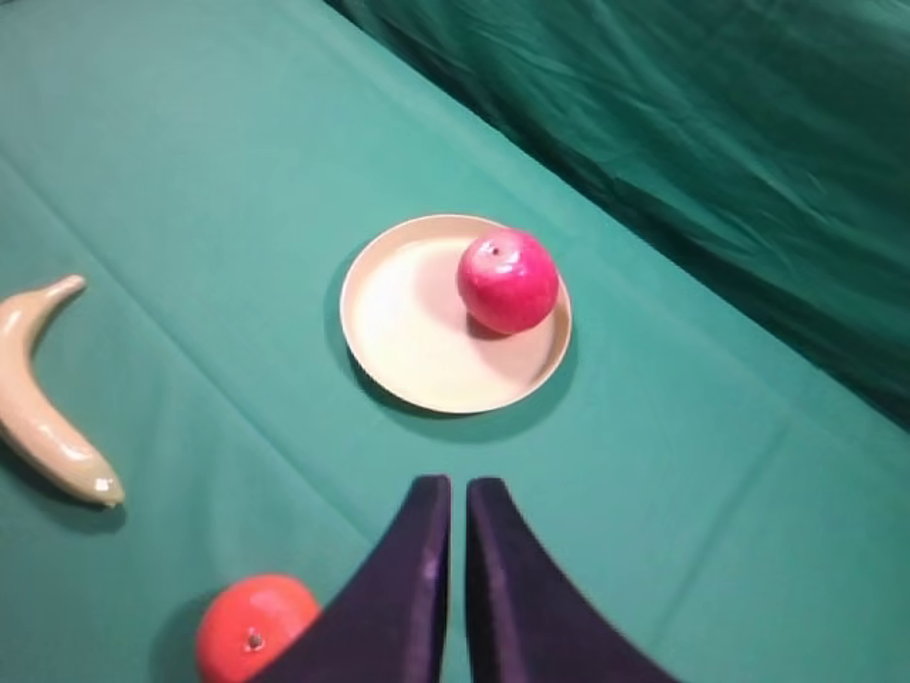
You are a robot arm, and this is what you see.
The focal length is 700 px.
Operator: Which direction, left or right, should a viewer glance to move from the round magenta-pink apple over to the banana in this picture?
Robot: left
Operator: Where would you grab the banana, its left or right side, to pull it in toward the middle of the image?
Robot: right
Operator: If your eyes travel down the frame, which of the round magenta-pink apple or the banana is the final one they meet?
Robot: the banana
